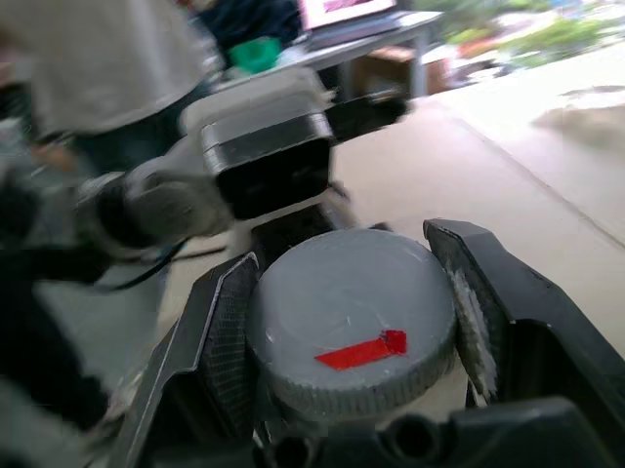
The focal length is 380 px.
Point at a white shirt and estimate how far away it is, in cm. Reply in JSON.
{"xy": [115, 60], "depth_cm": 92.2}
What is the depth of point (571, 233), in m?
0.315
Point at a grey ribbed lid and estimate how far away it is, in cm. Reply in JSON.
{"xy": [350, 285], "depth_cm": 9.0}
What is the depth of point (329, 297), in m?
0.088
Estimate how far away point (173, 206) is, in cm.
24.2
